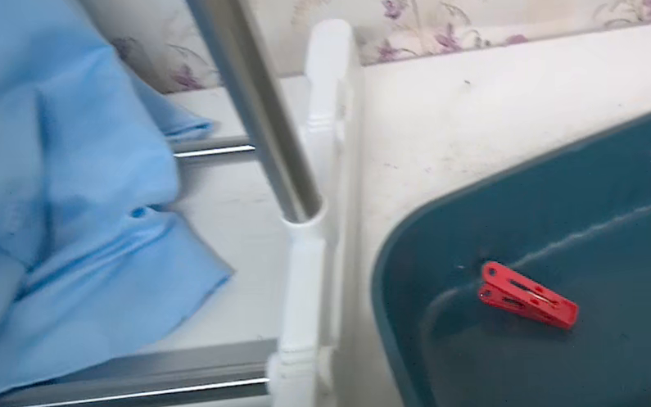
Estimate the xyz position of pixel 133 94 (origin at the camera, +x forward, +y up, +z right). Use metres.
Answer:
(0.422, 0.067, -0.123)

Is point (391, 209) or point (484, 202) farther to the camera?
point (391, 209)

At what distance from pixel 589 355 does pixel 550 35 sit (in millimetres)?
327

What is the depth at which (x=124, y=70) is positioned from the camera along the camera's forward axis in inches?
17.13

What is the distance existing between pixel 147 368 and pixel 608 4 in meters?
0.461

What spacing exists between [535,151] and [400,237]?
0.539 feet

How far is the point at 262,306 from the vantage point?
0.343m

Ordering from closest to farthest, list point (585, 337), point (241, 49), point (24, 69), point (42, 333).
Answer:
point (241, 49) < point (585, 337) < point (42, 333) < point (24, 69)

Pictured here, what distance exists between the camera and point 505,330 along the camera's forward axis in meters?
0.293

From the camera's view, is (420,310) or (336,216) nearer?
(420,310)

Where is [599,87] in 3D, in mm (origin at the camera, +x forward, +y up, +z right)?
(405, 87, 217)

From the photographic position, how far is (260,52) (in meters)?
0.242

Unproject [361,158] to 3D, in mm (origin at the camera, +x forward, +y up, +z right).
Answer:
(411, 30, 30)

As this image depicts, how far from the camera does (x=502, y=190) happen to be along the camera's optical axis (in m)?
0.298

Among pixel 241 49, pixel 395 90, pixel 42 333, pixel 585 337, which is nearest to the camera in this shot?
pixel 241 49

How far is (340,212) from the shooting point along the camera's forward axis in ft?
1.115

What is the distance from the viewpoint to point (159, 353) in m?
0.341

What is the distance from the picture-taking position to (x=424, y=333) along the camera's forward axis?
0.300 meters

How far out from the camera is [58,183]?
393 millimetres

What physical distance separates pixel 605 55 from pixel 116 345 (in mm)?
404

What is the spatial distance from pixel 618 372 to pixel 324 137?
0.725ft

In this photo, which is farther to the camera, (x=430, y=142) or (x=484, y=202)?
(x=430, y=142)
